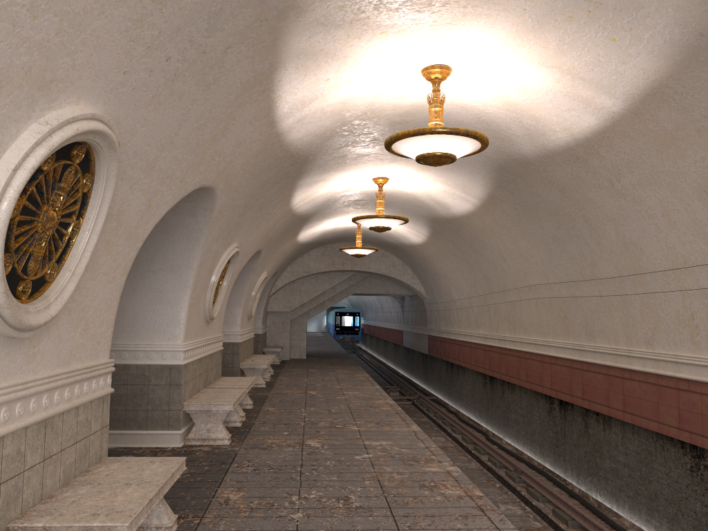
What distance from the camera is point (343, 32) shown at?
15.7ft

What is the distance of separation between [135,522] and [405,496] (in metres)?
2.77

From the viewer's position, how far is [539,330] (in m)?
10.8

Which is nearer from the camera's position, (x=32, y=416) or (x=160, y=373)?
(x=32, y=416)

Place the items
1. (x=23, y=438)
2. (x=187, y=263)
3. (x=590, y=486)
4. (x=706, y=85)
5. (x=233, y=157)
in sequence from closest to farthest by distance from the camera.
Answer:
(x=23, y=438)
(x=706, y=85)
(x=233, y=157)
(x=187, y=263)
(x=590, y=486)

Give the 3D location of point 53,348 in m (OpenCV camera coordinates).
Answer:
(-1.79, 0.49, 3.65)

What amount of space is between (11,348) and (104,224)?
1139 mm

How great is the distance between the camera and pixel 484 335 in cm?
1426

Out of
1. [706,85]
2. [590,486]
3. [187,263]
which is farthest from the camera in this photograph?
[590,486]

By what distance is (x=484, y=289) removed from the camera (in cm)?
1368

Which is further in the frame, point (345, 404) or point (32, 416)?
point (345, 404)

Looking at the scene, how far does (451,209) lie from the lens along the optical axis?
11.7 meters

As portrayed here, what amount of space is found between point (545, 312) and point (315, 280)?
11558 millimetres

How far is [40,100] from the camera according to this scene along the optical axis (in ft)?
8.87

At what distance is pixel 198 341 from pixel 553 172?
518 cm

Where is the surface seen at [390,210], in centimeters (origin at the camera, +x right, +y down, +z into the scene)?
(82, -124, 1382)

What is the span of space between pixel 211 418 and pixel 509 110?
199 inches

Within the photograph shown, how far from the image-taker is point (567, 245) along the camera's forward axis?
8784 millimetres

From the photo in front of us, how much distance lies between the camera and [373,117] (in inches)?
287

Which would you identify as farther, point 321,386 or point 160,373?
point 321,386

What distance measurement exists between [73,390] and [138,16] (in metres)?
2.39

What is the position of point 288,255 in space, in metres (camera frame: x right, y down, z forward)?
(-1.84, -0.28, 17.26)

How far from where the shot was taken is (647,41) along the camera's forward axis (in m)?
4.66
